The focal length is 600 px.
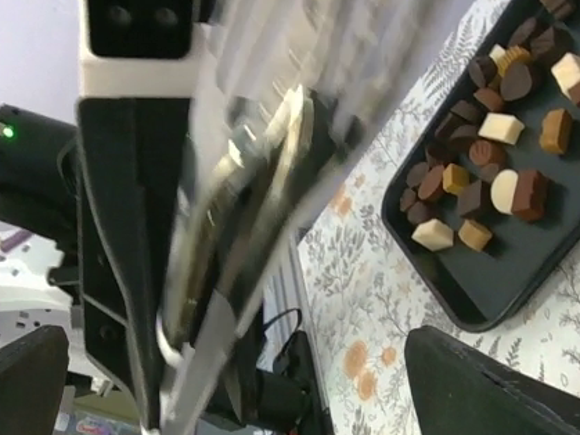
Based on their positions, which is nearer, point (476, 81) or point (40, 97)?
point (476, 81)

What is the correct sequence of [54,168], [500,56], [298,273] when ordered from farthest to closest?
[298,273] → [500,56] → [54,168]

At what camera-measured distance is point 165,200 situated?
235 mm

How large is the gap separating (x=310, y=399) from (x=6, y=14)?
1.834 ft

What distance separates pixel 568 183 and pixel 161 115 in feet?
1.139

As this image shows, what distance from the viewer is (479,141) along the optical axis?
1.822ft

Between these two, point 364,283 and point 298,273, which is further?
point 298,273

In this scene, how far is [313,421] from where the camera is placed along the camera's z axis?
2.050ft

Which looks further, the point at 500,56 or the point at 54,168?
the point at 500,56

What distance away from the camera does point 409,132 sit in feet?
2.307

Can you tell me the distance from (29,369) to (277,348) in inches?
26.79

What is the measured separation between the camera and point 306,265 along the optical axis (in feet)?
2.628

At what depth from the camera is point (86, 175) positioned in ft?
0.692

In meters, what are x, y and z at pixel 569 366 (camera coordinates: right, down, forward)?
(0.183, 0.098, 0.402)

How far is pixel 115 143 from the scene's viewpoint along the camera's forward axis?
216mm

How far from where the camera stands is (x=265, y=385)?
63.6 cm

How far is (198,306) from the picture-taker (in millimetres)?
143

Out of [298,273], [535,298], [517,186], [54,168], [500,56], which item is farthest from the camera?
[298,273]

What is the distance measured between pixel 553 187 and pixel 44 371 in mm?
439

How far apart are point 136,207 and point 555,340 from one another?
0.329m

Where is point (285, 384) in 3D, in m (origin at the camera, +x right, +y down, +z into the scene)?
(-0.005, 0.183, 0.649)

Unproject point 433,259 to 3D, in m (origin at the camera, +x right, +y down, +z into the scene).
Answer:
(0.131, 0.040, 0.561)

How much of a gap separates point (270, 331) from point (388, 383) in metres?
0.286
